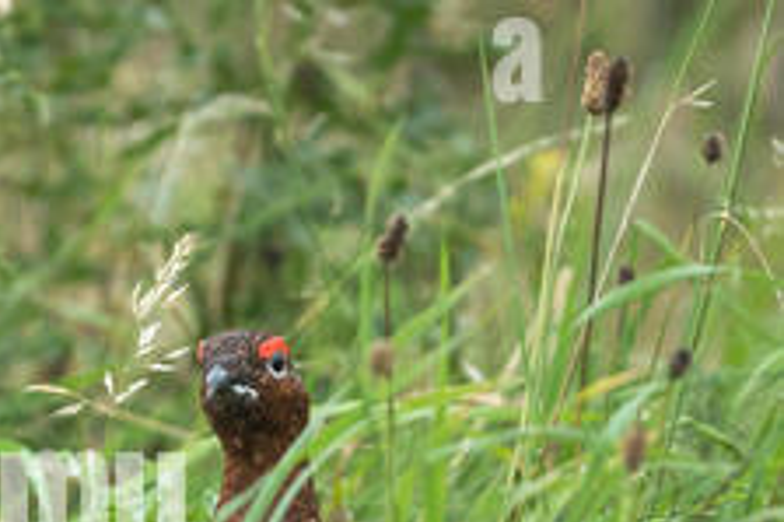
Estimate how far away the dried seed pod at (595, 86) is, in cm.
414.8
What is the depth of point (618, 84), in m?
4.012
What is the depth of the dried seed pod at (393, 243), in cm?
403.3
